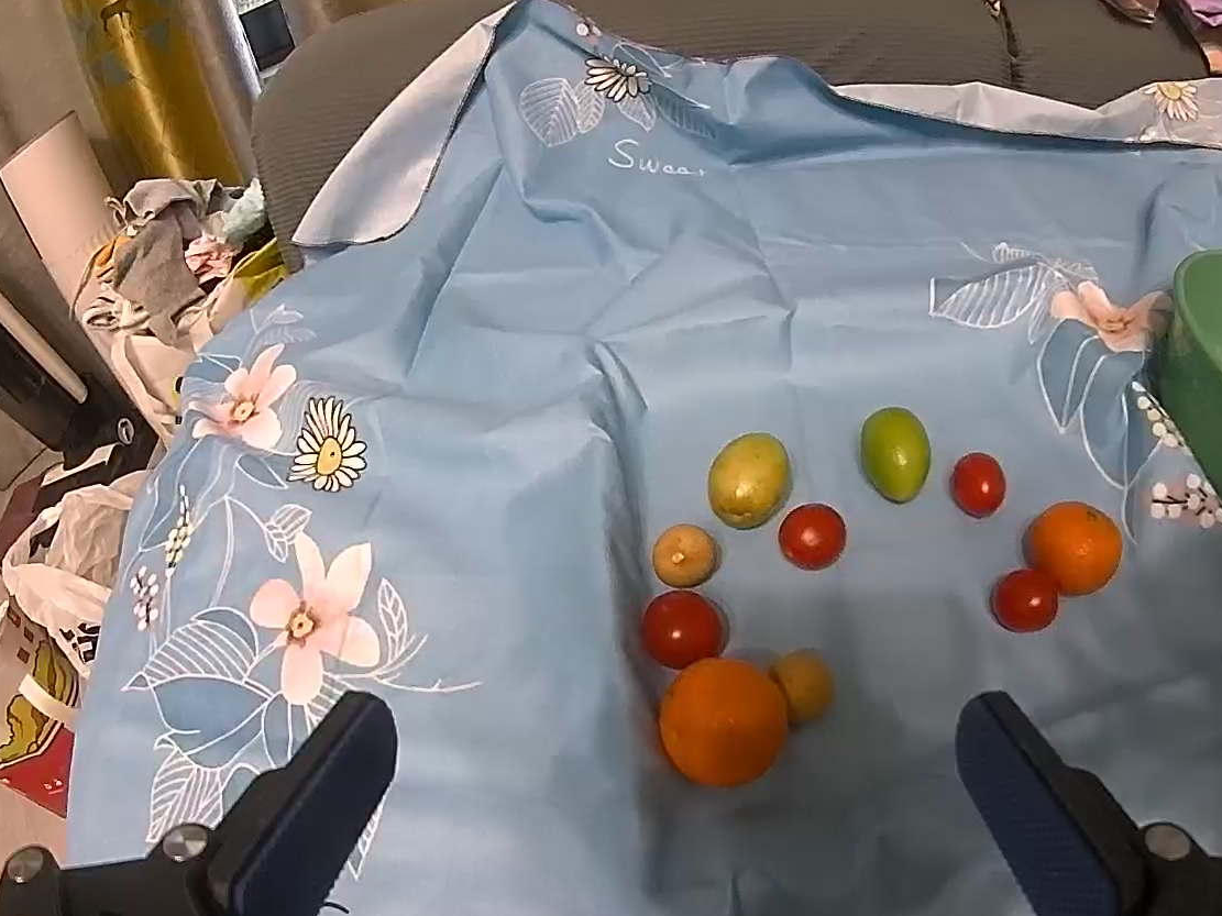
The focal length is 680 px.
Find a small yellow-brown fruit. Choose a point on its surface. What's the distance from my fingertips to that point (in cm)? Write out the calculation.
Where the fingertips would meet: at (683, 682), depth ≈ 13.1 cm
Small yellow-brown fruit: at (801, 685), depth ≈ 23.6 cm
Ahead = object depth - fingertip depth = 23.6 - 13.1 = 10.5 cm
Right of the fingertips ≈ 4.3 cm
Down from the fingertips ≈ 3.0 cm
Total distance = √(ahead² + right² + down²) = √(10.5² + 4.3² + 3.0²) = 11.7 cm
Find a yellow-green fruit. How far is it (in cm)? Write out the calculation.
Position in the image: (749, 479)
Edges: (749, 433), (749, 528)
Size in pixels = 528 - 433 = 95 px
True size ≈ 4.2 cm
Distance from the camera = focal length · true size / size in pixels = 680 · 4.2 / 95 = 30.1 cm
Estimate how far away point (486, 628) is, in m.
0.28
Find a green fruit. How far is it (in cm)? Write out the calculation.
Position in the image: (894, 454)
Edges: (895, 407), (895, 503)
Size in pixels = 503 - 407 = 96 px
True size ≈ 4.5 cm
Distance from the camera = focal length · true size / size in pixels = 680 · 4.5 / 96 = 31.9 cm
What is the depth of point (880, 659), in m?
0.26
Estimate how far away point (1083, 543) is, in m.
0.24
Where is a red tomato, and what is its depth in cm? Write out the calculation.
Position in the image: (683, 628)
Edges: (641, 643), (721, 613)
Size in pixels = √((721 - 641)² + (643 - 613)²) = 85 px
True size ≈ 3.3 cm
Distance from the camera = focal length · true size / size in pixels = 680 · 3.3 / 85 = 26.4 cm
